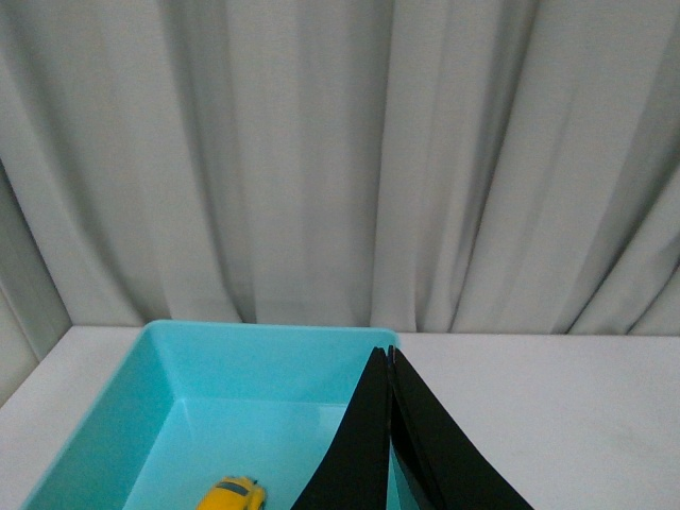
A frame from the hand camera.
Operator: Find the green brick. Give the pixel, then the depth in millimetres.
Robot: This image doesn't seem to have a green brick in it.
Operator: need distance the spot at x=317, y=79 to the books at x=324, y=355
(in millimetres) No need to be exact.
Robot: I'd need a view that shows the books, and this one doesn't.
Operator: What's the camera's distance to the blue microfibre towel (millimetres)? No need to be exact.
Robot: I'd need a view that shows the blue microfibre towel, and this one doesn't.
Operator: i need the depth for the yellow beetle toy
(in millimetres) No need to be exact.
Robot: Approximately 329 mm
